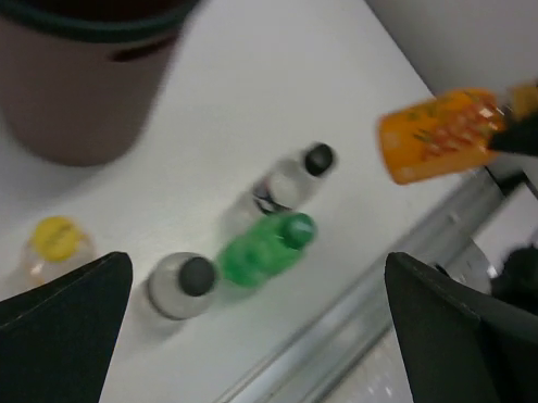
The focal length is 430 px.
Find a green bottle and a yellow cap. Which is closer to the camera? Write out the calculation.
Green bottle: pixel (272, 246), depth ~ 38.3 cm
Yellow cap: pixel (57, 236), depth ~ 29.8 cm
Comparison: 29.8 < 38.3
Closer to the camera: yellow cap
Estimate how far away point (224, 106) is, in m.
0.564
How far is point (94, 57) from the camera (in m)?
0.274
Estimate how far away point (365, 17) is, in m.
0.747
